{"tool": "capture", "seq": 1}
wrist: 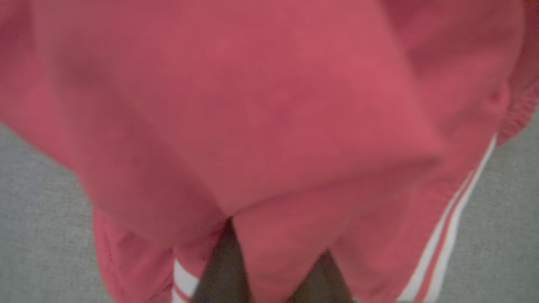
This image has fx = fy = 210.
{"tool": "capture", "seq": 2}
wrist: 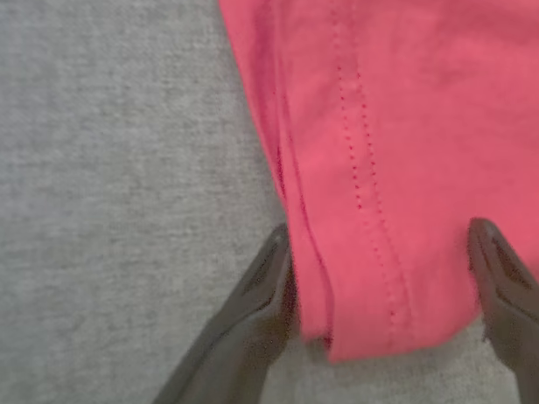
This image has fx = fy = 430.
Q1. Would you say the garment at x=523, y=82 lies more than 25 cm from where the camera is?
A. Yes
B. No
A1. B.

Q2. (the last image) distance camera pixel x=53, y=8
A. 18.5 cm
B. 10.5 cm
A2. B.

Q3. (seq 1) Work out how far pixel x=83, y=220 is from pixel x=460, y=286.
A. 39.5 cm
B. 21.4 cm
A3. B.

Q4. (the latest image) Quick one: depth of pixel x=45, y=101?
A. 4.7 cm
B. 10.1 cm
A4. B.

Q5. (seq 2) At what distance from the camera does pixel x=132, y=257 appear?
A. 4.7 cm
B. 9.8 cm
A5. B.

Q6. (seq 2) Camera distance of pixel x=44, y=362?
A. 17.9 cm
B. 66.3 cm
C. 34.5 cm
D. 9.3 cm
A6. D.

